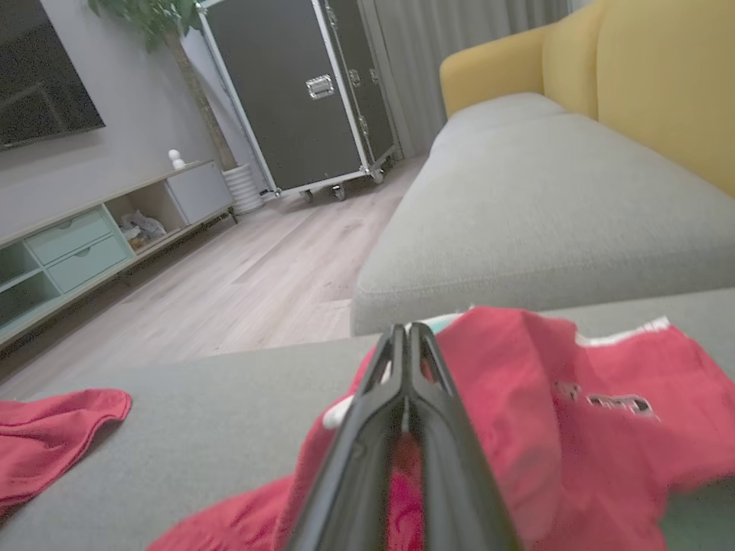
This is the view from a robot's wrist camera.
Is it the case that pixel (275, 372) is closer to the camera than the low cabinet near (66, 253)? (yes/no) yes
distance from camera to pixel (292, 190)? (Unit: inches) 106.6in
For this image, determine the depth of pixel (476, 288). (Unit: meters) 0.481m
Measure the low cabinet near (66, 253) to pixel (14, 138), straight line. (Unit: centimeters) 67.4cm
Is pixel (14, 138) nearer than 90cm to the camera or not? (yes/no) no
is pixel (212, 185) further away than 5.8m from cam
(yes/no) no
